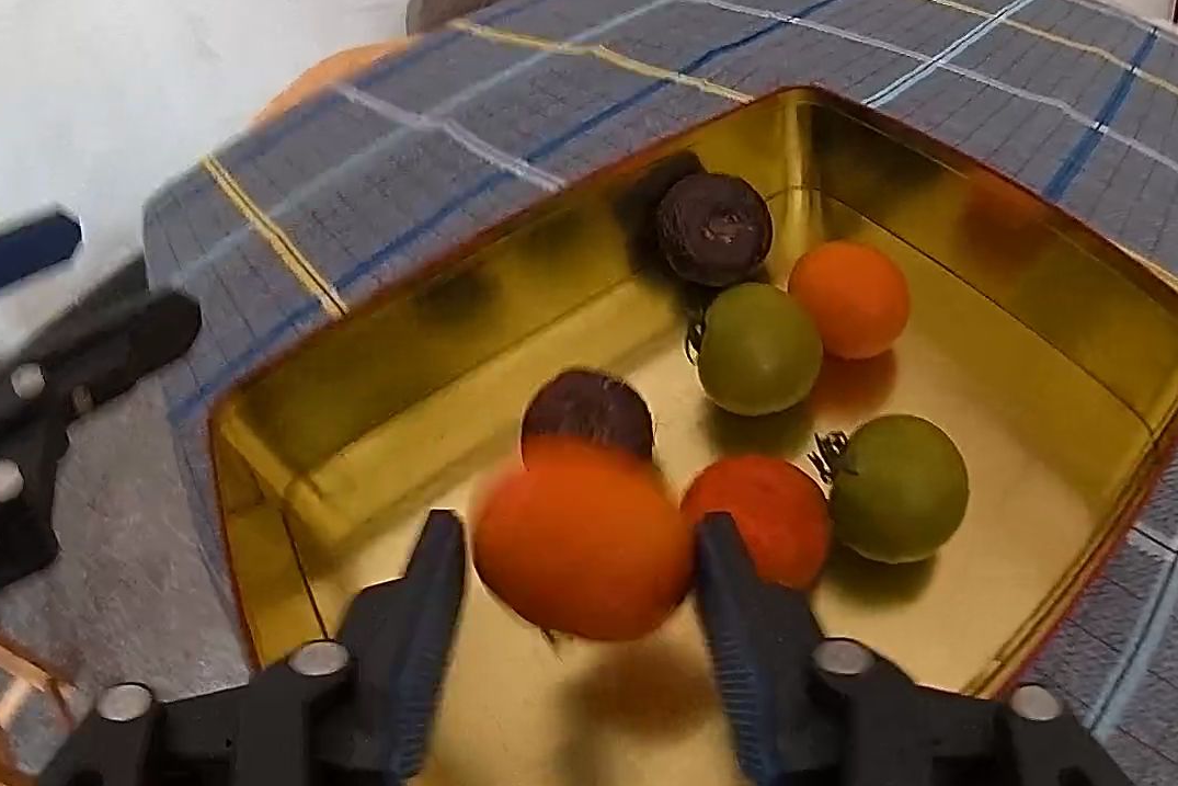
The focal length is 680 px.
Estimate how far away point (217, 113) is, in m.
1.37
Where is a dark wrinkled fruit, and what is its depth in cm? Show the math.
Location: (716, 228)
Edges: (658, 247), (769, 210)
Apparent size = √((769 - 658)² + (247 - 210)²) = 117 px
True size ≈ 4.1 cm
Distance from the camera = focal length × true size / apparent size = 680 × 4.1 / 117 = 23.8 cm
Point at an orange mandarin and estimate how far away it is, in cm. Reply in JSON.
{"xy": [586, 553], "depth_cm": 9.6}
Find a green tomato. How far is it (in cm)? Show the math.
Location: (757, 349)
Edges: (750, 417), (772, 285)
Apparent size = √((772 - 750)² + (417 - 285)²) = 134 px
True size ≈ 3.7 cm
Distance from the camera = focal length × true size / apparent size = 680 × 3.7 / 134 = 18.8 cm
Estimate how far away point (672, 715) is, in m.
0.14
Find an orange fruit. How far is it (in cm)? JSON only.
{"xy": [850, 298], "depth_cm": 18.1}
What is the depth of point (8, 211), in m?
1.15
